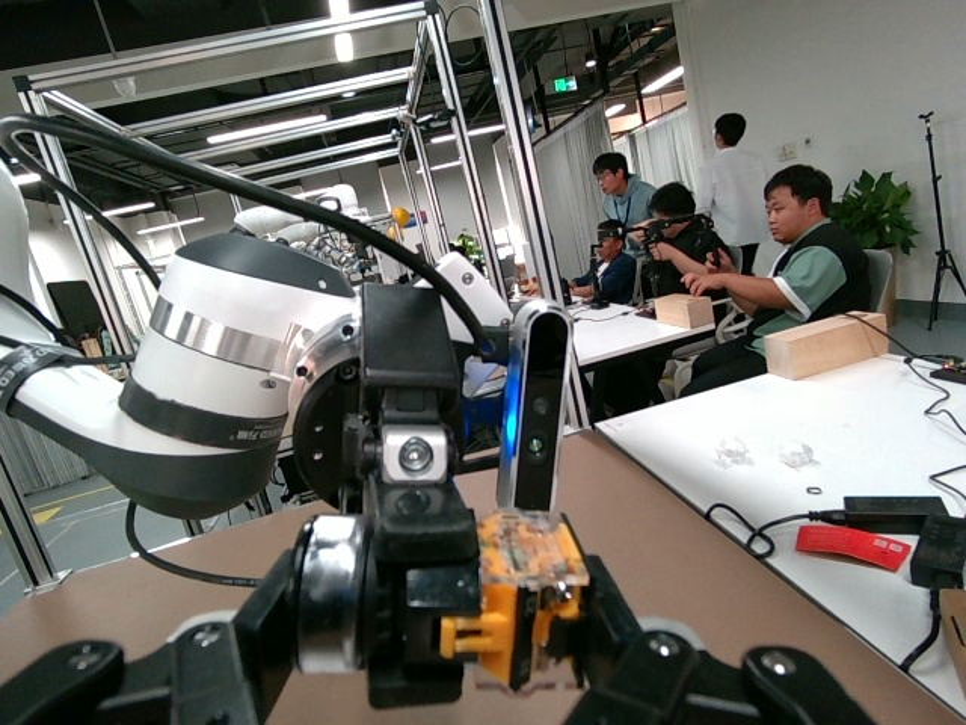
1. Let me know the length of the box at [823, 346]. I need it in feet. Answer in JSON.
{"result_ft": 1}
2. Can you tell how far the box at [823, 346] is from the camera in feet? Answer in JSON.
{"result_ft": 4}
